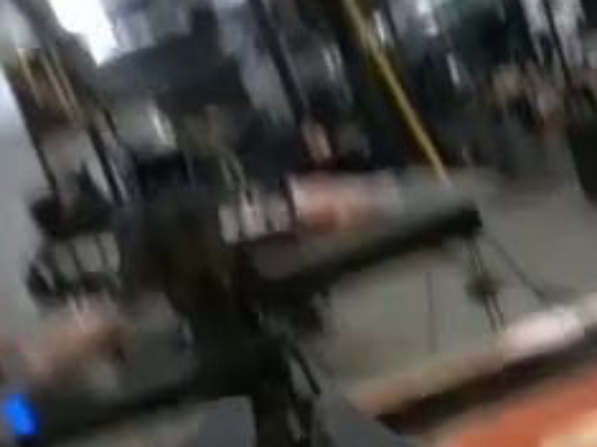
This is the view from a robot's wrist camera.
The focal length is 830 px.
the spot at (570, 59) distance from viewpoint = 4583 millimeters
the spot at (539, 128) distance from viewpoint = 4693 millimeters
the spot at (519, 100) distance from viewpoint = 4710 millimeters
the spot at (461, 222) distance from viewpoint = 1077 millimeters
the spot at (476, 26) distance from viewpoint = 4703 millimeters
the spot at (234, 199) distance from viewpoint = 599 millimeters
